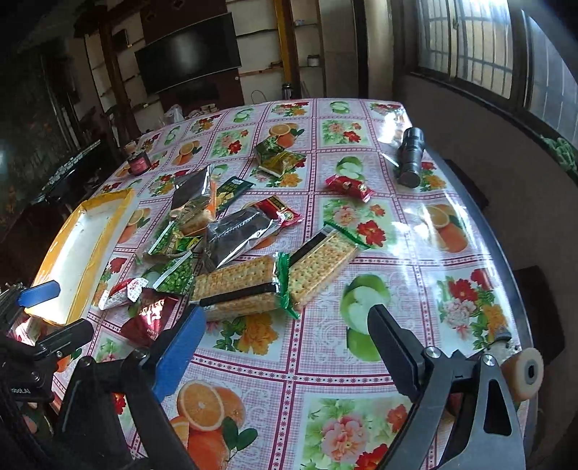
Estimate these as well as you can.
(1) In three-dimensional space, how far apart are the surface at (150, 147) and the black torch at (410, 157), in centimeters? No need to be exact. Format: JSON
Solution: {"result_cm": 71}
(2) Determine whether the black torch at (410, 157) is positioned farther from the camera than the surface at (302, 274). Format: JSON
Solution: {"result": true}
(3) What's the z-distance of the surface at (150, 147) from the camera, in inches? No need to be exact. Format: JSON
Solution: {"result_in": 22}
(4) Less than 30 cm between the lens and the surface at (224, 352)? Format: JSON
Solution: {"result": true}
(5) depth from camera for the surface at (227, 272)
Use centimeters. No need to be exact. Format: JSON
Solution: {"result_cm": 21}
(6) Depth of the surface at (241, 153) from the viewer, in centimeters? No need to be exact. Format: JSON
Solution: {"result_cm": 43}
